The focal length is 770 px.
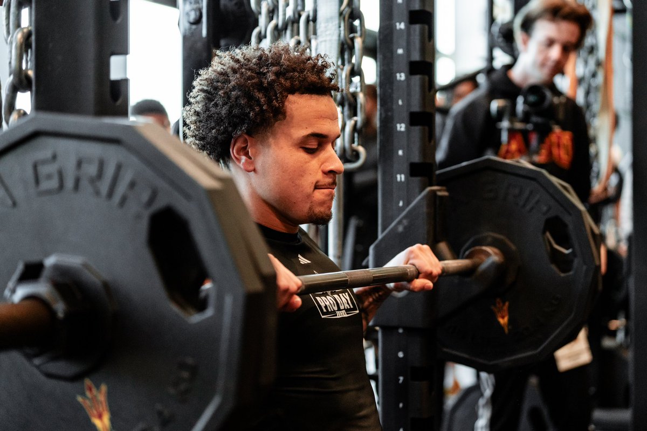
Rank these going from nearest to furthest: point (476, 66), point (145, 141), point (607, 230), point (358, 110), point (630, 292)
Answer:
point (145, 141), point (358, 110), point (630, 292), point (607, 230), point (476, 66)

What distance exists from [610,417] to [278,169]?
9.11ft

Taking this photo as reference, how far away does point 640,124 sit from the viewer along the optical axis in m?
2.31

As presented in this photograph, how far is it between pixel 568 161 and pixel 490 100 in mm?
321

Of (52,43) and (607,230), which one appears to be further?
(607,230)

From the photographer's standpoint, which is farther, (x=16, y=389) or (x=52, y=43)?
(x=52, y=43)

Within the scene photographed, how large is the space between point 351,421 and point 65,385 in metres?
0.55

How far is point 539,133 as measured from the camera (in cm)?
248

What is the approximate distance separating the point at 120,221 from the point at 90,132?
0.08m

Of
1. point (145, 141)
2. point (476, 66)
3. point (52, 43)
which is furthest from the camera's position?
point (476, 66)

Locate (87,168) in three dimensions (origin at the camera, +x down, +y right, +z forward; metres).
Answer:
(-0.04, -0.21, 0.69)

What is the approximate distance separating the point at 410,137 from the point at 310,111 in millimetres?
508

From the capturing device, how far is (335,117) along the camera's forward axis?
4.13ft

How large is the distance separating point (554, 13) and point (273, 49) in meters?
1.53

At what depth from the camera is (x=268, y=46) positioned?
1.41 metres

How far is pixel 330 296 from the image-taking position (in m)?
1.26

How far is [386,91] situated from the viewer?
172cm

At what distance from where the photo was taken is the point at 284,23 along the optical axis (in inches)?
61.3

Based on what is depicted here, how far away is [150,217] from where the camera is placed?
2.20ft

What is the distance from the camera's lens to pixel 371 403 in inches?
49.5

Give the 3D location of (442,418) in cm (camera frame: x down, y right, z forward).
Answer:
(77, 45, 294)

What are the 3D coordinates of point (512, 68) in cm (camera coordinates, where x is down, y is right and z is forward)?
(-52, 66, 272)

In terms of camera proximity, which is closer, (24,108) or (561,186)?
(24,108)
